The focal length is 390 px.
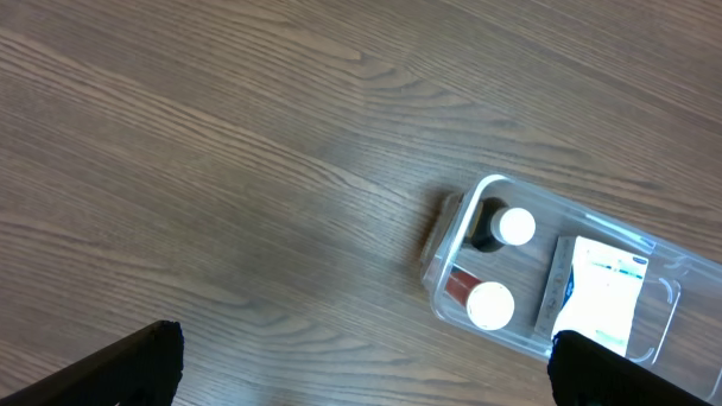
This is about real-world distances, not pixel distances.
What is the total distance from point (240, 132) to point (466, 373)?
351 mm

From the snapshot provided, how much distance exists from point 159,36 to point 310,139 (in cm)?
18.4

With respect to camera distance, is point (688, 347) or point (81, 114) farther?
point (688, 347)

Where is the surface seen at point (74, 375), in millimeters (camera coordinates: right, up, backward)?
(-48, -29, -64)

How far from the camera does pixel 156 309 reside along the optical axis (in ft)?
1.271

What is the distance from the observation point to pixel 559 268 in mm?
405

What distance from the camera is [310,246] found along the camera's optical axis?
40.1cm

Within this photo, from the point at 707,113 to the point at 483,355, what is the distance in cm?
38.5

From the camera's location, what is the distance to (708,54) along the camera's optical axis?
17.50 inches

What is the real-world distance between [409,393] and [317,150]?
0.906ft

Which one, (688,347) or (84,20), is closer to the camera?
(84,20)

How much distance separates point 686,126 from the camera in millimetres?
441

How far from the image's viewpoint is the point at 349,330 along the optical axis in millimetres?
404

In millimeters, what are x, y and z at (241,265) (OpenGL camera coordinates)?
(-122, -64, -395)

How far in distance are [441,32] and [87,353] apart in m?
0.492

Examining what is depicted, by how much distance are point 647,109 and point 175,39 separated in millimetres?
524

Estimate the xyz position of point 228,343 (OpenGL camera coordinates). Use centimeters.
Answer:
(-13.5, -14.4, -39.3)

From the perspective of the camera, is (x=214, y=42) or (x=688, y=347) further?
(x=688, y=347)

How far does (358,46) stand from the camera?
0.409 metres

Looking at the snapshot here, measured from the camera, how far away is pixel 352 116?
40.7 cm

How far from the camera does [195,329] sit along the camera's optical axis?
39.0 centimetres
